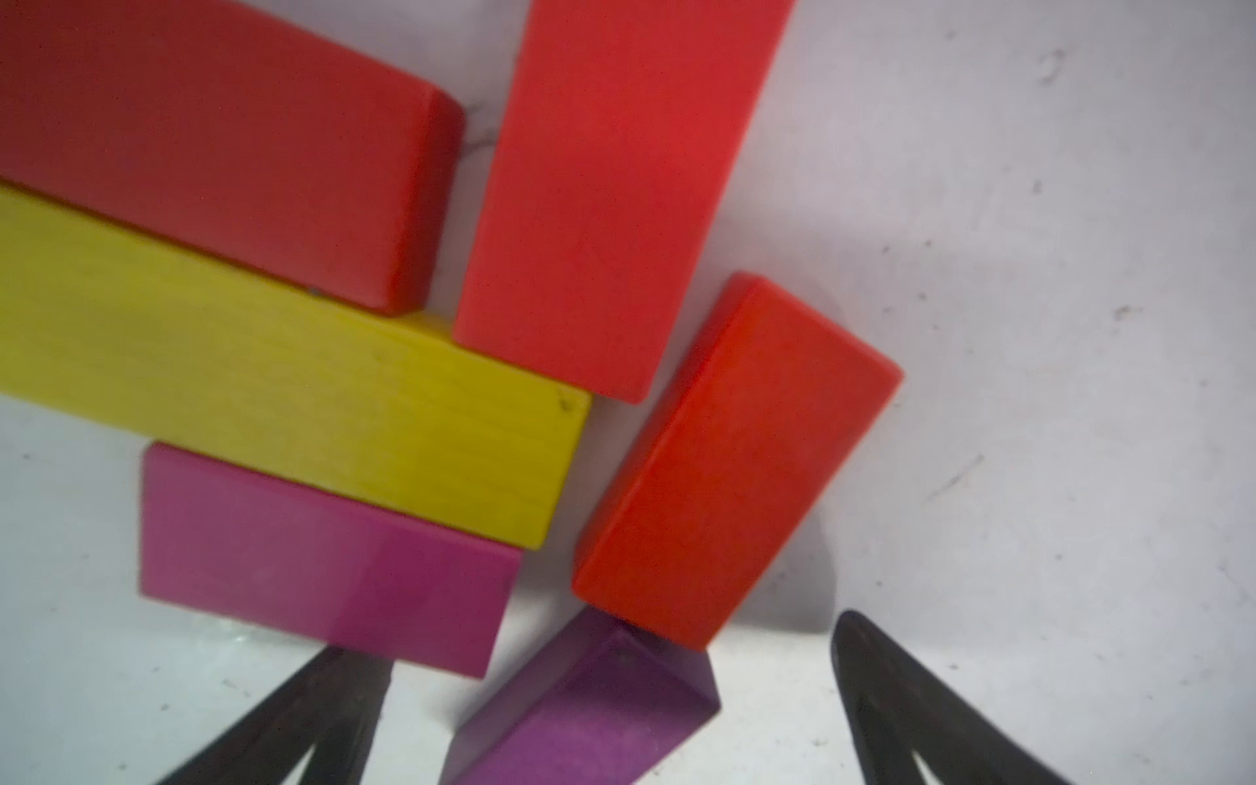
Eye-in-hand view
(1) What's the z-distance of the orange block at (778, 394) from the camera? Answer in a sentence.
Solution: In camera coordinates, the orange block at (778, 394) has a depth of 6.7 centimetres.
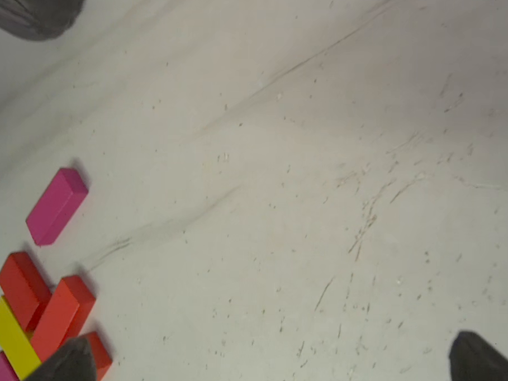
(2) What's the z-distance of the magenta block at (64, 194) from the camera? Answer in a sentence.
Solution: In camera coordinates, the magenta block at (64, 194) has a depth of 30.8 centimetres.
